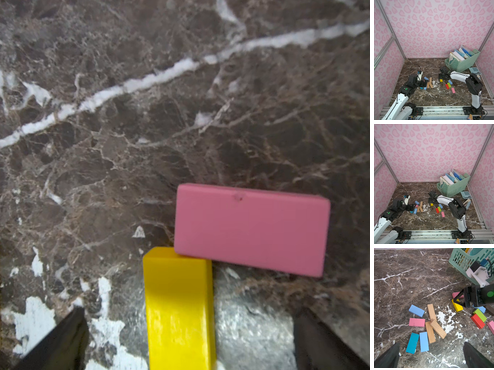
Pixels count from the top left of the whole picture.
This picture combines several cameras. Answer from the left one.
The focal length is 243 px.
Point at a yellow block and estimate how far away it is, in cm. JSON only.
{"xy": [180, 323], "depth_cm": 11.0}
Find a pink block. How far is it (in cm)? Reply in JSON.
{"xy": [251, 229], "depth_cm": 9.8}
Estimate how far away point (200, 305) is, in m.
0.107
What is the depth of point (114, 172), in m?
0.129
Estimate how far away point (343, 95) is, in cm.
10.0
